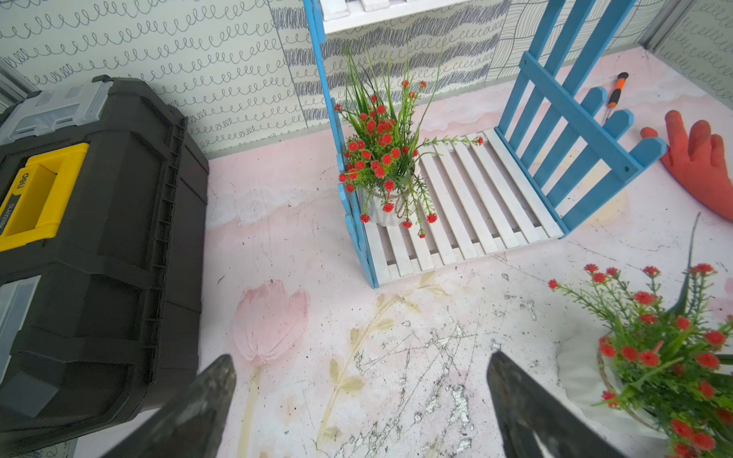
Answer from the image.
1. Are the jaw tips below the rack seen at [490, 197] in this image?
yes
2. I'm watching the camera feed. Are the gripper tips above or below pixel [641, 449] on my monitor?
above
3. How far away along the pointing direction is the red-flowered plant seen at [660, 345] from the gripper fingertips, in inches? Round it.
2 inches
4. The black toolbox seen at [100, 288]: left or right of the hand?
left
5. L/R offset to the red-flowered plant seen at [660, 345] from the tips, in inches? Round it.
8 inches right
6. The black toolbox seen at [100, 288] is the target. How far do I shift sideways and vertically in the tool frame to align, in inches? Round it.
9 inches left, 3 inches down
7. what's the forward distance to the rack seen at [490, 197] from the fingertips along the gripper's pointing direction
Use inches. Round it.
12 inches
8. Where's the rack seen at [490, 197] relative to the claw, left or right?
right
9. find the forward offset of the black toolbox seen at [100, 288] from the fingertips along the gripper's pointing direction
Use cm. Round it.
12 centimetres
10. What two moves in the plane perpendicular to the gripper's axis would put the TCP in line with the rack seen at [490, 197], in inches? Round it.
8 inches right, 2 inches down
